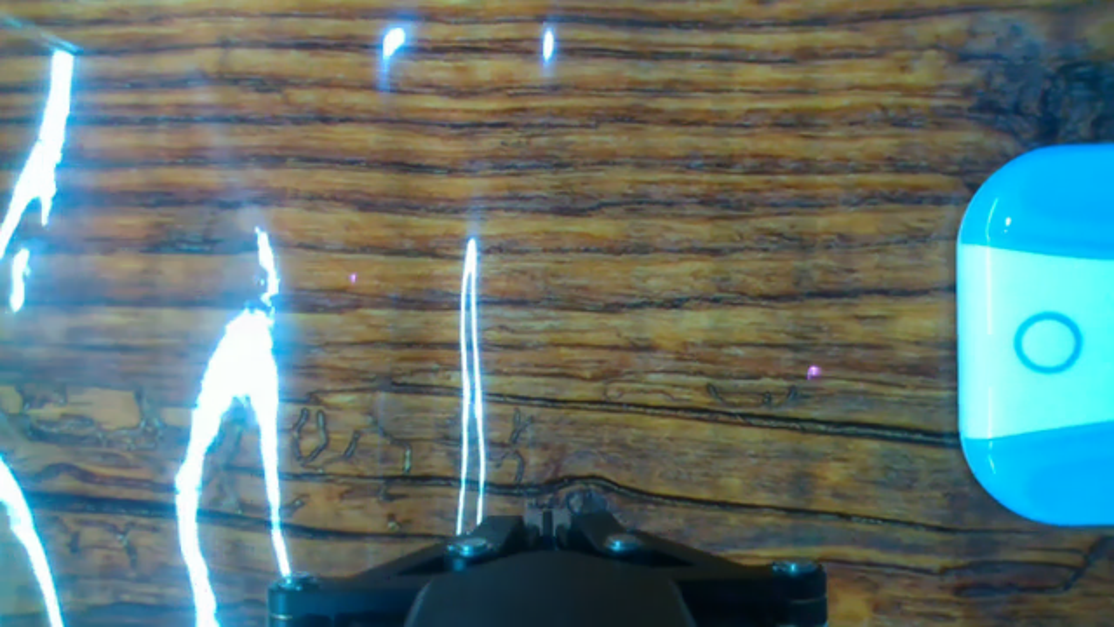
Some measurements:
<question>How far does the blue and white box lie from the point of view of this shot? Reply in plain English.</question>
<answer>Approximately 338 millimeters.</answer>
